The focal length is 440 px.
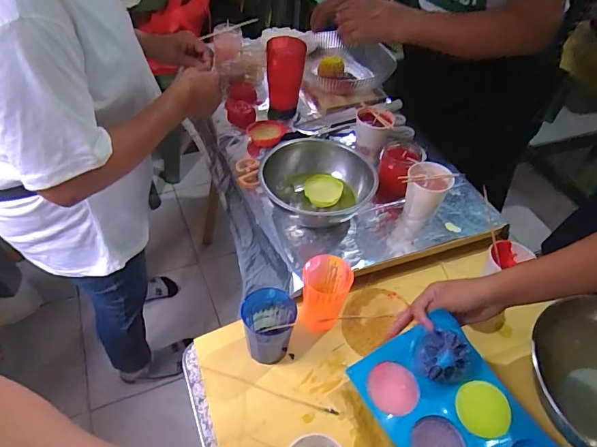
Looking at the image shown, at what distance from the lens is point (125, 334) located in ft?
3.323

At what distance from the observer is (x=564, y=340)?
1.977ft

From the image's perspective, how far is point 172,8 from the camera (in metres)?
1.400

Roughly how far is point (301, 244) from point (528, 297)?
0.328 metres

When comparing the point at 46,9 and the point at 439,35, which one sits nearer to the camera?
the point at 46,9

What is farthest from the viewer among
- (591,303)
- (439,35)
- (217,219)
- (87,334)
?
(217,219)

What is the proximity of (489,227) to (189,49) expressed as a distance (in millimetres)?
603

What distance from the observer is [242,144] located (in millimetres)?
874

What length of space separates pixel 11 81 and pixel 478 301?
60.0 centimetres

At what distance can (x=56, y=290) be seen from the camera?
1.348 meters

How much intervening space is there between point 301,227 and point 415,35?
416 millimetres

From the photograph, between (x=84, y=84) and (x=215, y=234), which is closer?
(x=84, y=84)

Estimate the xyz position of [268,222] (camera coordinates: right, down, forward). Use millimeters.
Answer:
(-52, -2, 748)

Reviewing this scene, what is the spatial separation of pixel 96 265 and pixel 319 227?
42.7cm

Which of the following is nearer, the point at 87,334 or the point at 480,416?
the point at 480,416

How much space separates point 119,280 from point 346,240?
49.0 centimetres

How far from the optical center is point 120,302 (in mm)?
943

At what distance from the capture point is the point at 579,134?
6.392 ft

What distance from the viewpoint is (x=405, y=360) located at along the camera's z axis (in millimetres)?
571

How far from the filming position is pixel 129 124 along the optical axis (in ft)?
1.987

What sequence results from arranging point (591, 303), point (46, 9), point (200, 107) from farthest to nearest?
point (200, 107), point (591, 303), point (46, 9)

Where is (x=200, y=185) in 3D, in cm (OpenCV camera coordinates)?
(-40.1, -15.5, 179.1)

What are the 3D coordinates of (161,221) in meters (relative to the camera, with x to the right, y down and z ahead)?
(-0.528, -0.007, 1.689)
